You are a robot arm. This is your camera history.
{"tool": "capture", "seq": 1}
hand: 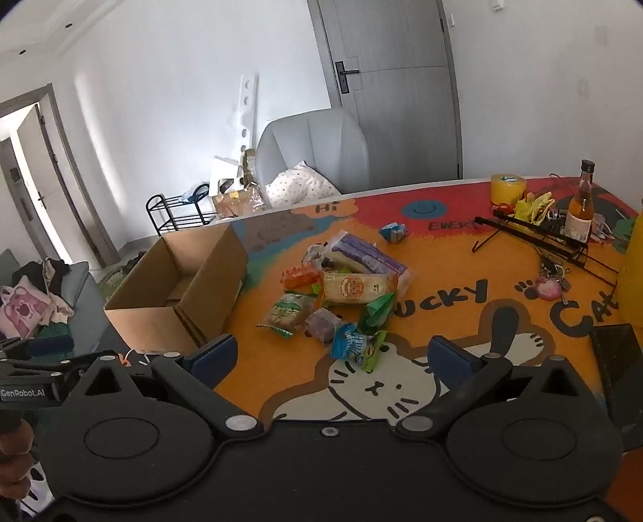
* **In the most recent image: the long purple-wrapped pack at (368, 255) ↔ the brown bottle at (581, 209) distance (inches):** 15.1
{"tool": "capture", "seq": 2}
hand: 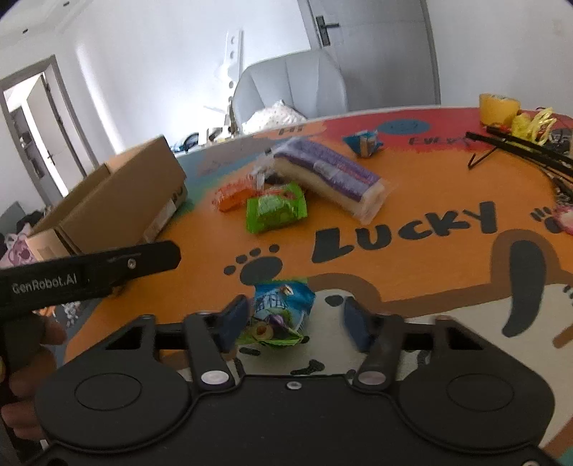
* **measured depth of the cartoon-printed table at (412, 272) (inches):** 7.0
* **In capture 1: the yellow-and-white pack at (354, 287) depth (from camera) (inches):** 15.0
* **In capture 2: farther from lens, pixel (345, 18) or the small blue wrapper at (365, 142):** pixel (345, 18)
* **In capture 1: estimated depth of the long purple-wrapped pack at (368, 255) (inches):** 16.5
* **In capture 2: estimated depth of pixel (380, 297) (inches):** 6.8
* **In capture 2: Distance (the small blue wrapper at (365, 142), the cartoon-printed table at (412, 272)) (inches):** 7.6
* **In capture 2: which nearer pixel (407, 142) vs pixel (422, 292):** pixel (422, 292)
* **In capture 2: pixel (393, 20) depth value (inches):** 51.7
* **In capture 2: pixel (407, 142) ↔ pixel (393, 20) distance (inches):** 68.9
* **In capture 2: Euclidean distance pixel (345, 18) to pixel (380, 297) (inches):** 78.2
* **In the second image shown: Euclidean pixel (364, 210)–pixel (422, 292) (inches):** 3.6
